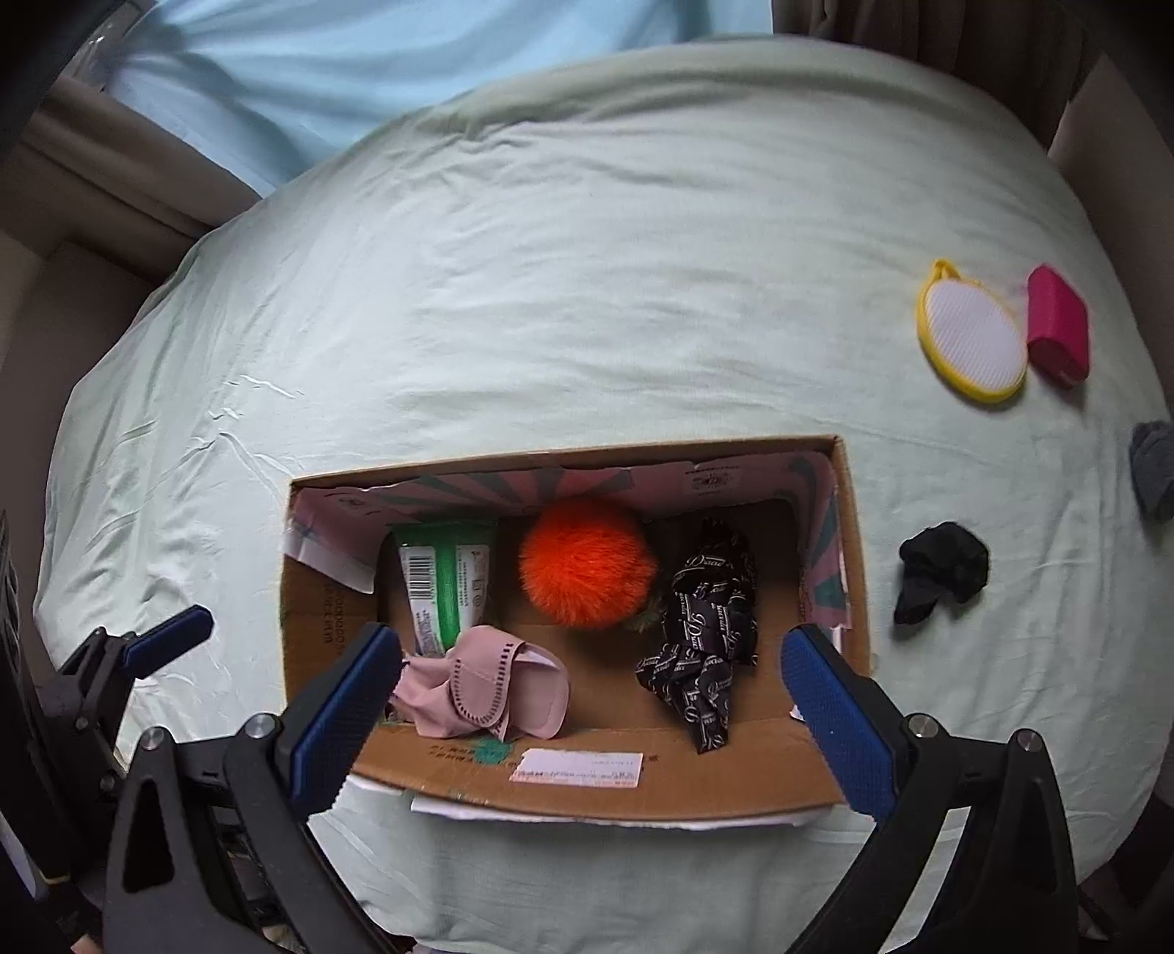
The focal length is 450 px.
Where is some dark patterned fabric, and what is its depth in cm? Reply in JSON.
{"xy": [711, 630], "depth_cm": 22.1}
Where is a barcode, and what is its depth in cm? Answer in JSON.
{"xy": [422, 588], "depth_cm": 26.8}
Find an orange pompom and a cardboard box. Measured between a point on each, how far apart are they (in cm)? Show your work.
Orange pompom: at (588, 568), depth: about 22.9 cm
Cardboard box: at (772, 766), depth: about 17.9 cm
Gap across the image: about 13.1 cm
Depth gap = 22.9 - 17.9 = 5.0 cm
Distance = sqrt(gap across the image^2 + depth gap^2) = sqrt(13.1^2 + 5.0^2) = 14.0 cm
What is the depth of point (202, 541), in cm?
40.9
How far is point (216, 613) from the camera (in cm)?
38.2
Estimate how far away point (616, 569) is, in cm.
23.0
